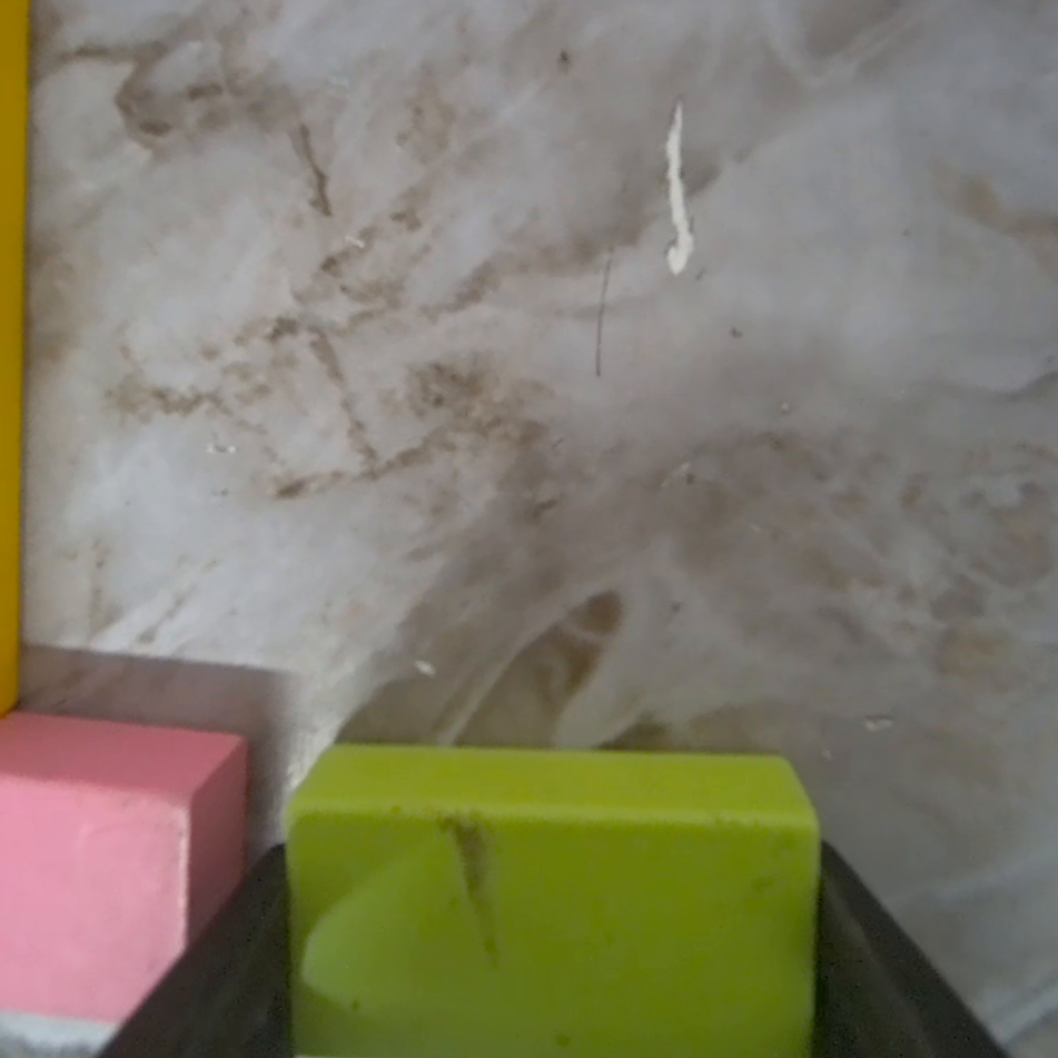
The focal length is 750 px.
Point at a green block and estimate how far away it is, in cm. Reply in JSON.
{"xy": [541, 908], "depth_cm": 8.3}
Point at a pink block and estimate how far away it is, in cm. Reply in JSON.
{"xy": [15, 870], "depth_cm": 8.8}
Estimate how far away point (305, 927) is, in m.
0.085
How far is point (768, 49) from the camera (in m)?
0.090
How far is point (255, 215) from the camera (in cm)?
9.5
